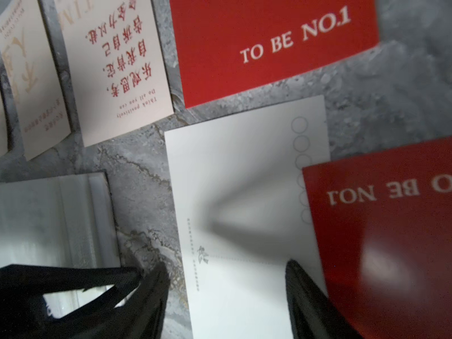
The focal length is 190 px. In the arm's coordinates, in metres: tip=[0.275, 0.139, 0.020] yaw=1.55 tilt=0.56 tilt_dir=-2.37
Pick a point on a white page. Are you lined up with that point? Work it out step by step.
White page: pixel (239, 157)
Spot straight below the gripper: (240, 257)
Offset right in the image ≈ -0.001 m
Offset up in the image ≈ 0.055 m
Image right, in the arm's axes = (cos(yaw), sin(yaw)) = (cos(1.55), sin(1.55)) = (0.021, 1.000)
Image up, in the arm's axes = (-sin(yaw), cos(yaw)) = (-1.000, 0.021)
Move = offset right * image right + offset up * image up = -0.001 * (0.021, 1.000) + 0.055 * (-1.000, 0.021) = (-0.055, 0.000) m
New position = tip + move = (0.275, 0.139) + (-0.055, 0.000) = (0.220, 0.139) m
Distance to move = sqrt((-0.055)^2 + 0.000^2) = 0.055 m
Lined up (within 0.02 m)? 0.055 >= 0.02, so no
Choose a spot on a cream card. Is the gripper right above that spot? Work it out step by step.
Cream card: pixel (19, 26)
Spot straight below the gripper: (240, 257)
Offset right in the image ≈ -0.235 m
Offset up in the image ≈ 0.171 m
Image right, in the arm's axes = (cos(yaw), sin(yaw)) = (cos(1.55), sin(1.55)) = (0.021, 1.000)
Image up, in the arm's axes = (-sin(yaw), cos(yaw)) = (-1.000, 0.021)
Move = offset right * image right + offset up * image up = -0.235 * (0.021, 1.000) + 0.171 * (-1.000, 0.021) = (-0.176, -0.231) m
New position = tip + move = (0.275, 0.139) + (-0.176, -0.231) = (0.099, -0.092) m
Distance to move = sqrt((-0.176)^2 + (-0.231)^2) = 0.290 m
Lined up (within 0.02 m)? 0.290 >= 0.02, so no
